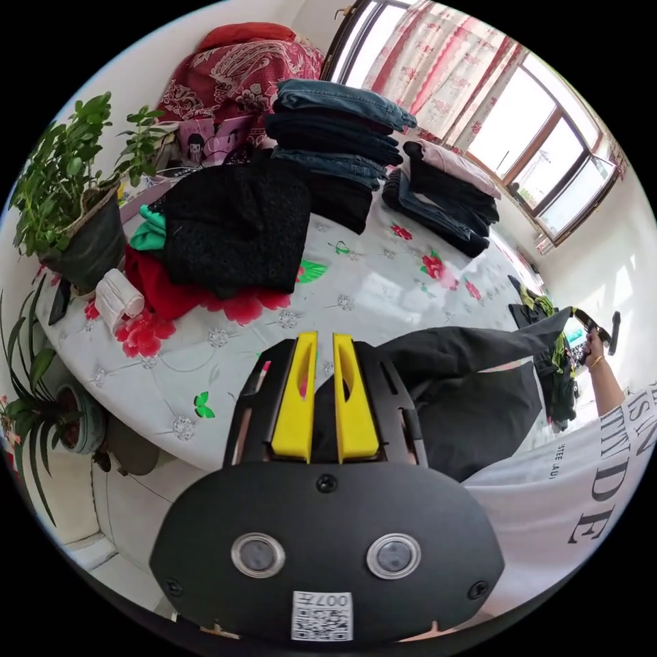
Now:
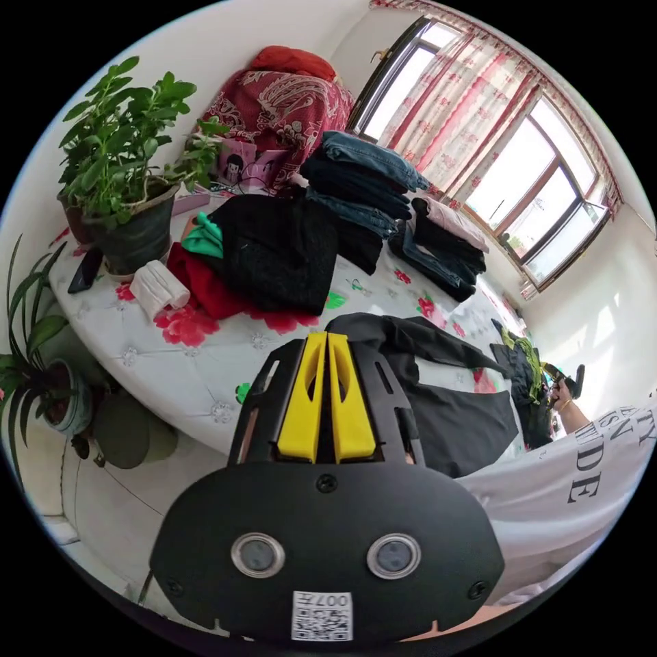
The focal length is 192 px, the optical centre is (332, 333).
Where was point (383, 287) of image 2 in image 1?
[377, 247]
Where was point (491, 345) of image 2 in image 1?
[509, 305]
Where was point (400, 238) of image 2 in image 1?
[395, 188]
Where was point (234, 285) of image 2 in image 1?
[174, 279]
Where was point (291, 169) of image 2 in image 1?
[259, 133]
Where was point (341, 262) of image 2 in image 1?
[321, 223]
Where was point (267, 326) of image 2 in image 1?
[226, 317]
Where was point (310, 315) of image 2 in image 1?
[279, 294]
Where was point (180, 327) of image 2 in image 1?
[138, 337]
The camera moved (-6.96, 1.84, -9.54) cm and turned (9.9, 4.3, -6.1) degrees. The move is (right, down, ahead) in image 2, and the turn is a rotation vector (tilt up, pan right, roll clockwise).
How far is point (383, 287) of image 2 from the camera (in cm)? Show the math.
In image 1: (377, 247)
Lens distortion: too large to triangulate
Depth ≈ 66.1 cm
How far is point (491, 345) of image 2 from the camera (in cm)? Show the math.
In image 1: (509, 305)
Lens distortion: too large to triangulate
Depth ≈ 86.1 cm
